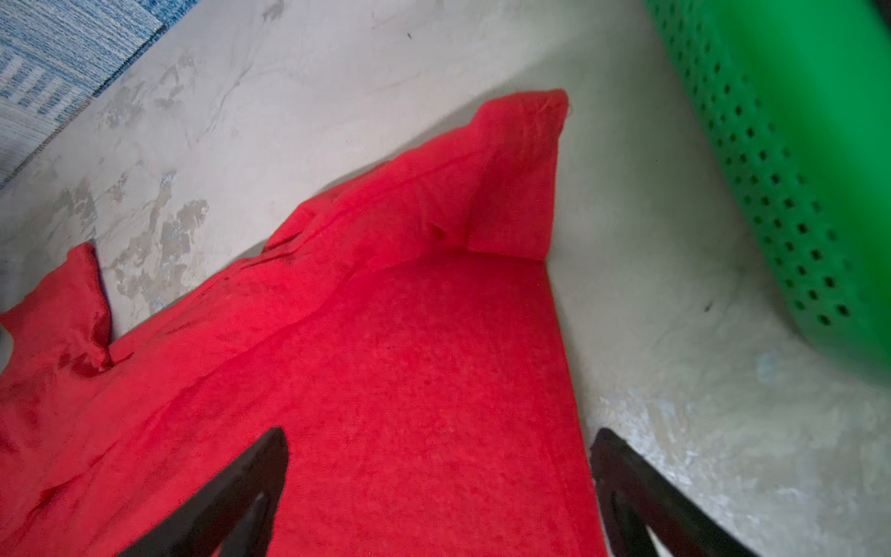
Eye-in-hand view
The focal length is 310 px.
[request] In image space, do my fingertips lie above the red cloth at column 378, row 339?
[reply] No.
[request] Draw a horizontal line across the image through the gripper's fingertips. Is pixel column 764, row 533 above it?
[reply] No.
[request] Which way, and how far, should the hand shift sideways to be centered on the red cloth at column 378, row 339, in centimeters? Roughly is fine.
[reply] Maybe 3 centimeters to the left.
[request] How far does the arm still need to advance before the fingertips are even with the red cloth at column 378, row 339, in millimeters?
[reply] Something like 84 millimeters.
